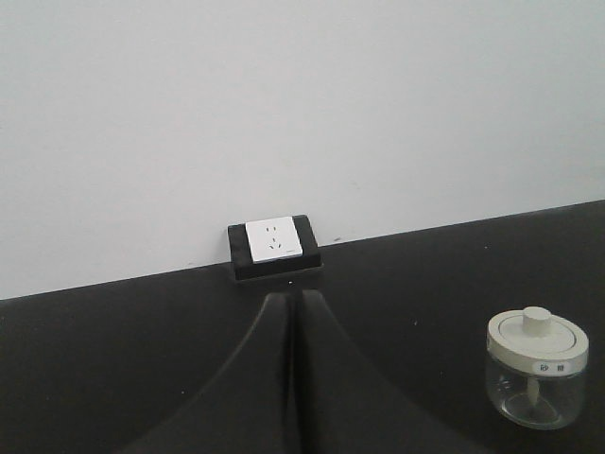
### distance left right from fingers to the jar (centimetres)?
20.0cm right or so.

### How far does the jar lie from the point of view of this shot (centimetres)?
It's about 37.9cm away.

